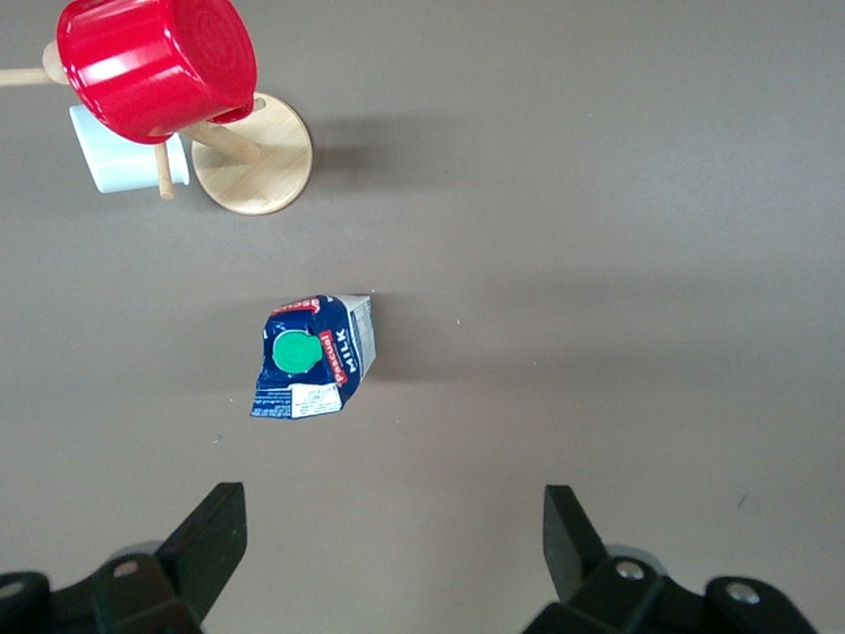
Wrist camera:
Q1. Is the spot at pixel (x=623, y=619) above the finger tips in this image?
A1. No.

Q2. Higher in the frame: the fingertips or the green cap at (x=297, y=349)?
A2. The green cap at (x=297, y=349) is higher in the frame.

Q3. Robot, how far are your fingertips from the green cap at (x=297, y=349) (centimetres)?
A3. Estimated at 23.5 cm.

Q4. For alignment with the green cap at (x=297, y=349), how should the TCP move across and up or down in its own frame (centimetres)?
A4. It's 8.6 cm to the left and 2.3 cm up in the gripper's frame.

